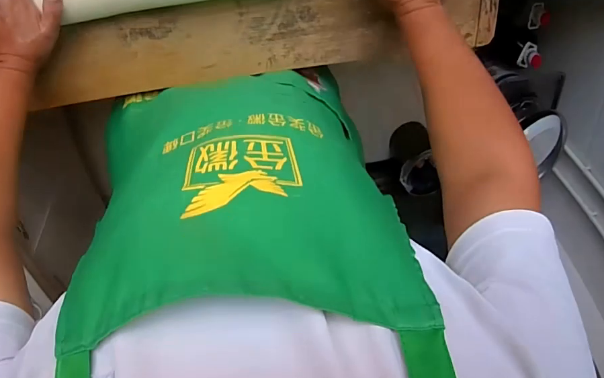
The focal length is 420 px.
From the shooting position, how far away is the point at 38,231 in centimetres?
94.7

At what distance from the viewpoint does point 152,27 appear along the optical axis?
18.48 inches

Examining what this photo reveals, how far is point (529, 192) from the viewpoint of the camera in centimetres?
33.1

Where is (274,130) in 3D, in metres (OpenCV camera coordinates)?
(-0.024, -0.052, 0.365)

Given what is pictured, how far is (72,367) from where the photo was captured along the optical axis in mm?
199

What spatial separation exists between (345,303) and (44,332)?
0.194 m

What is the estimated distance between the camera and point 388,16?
1.701 ft

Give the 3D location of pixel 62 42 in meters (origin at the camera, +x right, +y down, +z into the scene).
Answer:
(-0.307, -0.185, 0.446)

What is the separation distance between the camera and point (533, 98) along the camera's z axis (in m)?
1.232

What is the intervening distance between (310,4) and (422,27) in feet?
0.496

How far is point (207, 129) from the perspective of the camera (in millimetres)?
378

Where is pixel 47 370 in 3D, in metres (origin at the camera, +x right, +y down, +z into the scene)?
(-0.144, 0.118, 0.200)

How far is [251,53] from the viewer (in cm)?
52.2

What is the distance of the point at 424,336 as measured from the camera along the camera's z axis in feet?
0.711
